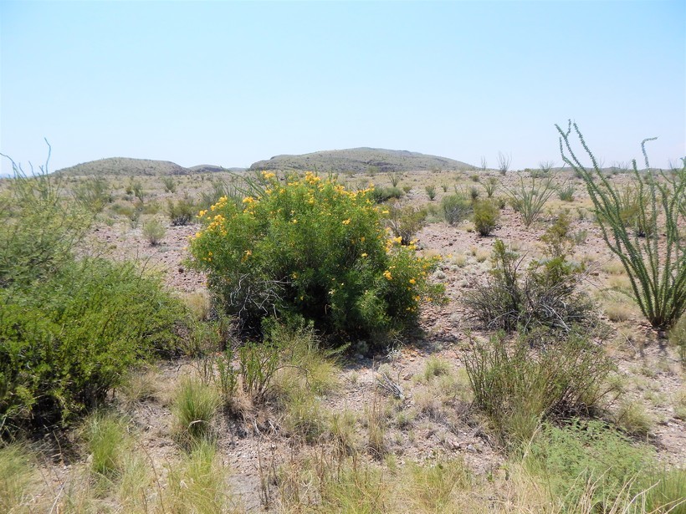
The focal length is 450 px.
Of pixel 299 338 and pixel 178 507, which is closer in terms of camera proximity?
pixel 178 507

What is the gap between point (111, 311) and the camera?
4145 millimetres

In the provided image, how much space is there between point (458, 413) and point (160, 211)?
16.9 meters

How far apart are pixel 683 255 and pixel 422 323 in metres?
3.50

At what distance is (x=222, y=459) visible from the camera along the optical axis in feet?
11.1

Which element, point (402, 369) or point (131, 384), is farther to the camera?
point (402, 369)

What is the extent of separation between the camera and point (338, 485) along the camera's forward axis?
2.87 meters

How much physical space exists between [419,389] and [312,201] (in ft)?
10.5

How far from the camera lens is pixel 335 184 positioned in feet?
25.2

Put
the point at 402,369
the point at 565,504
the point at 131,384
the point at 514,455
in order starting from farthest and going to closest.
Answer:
1. the point at 402,369
2. the point at 131,384
3. the point at 514,455
4. the point at 565,504

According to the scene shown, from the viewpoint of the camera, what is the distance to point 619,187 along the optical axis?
23078mm

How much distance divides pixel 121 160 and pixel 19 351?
78867mm

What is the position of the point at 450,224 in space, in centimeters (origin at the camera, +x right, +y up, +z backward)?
(338, 103, -1423)

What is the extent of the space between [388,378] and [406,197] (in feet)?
56.4

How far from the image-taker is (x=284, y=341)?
5.18 metres

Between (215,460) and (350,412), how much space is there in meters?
1.30

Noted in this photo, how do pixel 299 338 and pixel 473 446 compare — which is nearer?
pixel 473 446

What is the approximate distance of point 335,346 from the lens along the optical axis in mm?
5828

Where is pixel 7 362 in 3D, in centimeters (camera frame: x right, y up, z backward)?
(-257, -81, -346)

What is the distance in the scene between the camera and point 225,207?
6.69m

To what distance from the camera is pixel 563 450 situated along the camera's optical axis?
304cm

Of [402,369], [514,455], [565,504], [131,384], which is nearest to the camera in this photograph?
[565,504]

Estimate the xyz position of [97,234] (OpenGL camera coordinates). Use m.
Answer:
(-6.86, 0.63, -12.65)
